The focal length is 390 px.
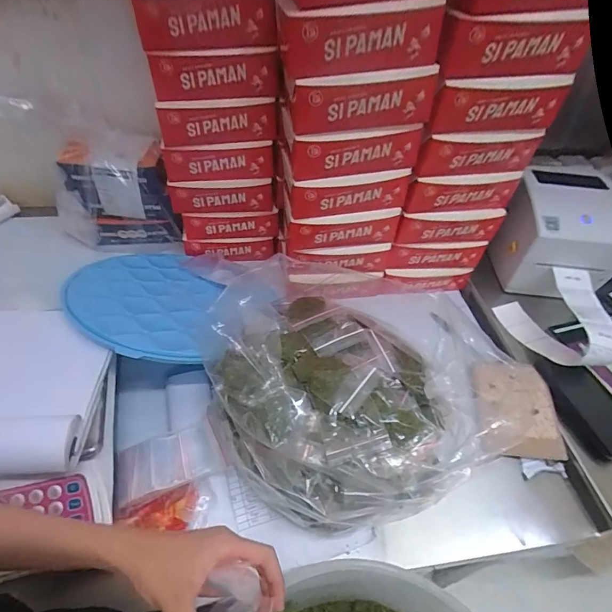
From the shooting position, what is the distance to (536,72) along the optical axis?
1.698 feet

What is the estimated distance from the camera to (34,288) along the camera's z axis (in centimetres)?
93.3

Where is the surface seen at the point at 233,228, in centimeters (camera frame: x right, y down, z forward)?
(-14.0, -14.7, 75.4)

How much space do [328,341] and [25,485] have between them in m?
0.366

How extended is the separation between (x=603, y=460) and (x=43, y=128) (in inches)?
41.44

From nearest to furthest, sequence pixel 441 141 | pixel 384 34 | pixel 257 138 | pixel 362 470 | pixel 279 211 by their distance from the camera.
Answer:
pixel 362 470, pixel 384 34, pixel 441 141, pixel 257 138, pixel 279 211

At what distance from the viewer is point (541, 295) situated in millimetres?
773

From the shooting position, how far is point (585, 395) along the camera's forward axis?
1.996 feet

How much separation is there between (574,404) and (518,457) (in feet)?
0.427

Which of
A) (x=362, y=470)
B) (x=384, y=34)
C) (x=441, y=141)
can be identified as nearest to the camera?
(x=362, y=470)

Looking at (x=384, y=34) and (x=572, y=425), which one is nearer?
(x=384, y=34)

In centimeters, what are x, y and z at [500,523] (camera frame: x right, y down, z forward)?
(25.2, 28.2, 49.8)

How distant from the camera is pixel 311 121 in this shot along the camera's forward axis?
1.668 feet

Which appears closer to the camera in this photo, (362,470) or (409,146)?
(362,470)

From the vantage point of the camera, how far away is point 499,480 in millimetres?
534

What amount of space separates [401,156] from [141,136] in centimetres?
53.9

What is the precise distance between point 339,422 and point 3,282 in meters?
0.938

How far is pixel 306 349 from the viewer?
0.488 meters

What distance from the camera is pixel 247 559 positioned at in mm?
305

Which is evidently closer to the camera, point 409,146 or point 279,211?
point 409,146

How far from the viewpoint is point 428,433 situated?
17.23 inches

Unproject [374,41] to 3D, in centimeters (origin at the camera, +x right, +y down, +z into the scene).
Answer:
(7.8, -29.9, 45.4)

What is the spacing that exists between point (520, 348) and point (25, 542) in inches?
27.62
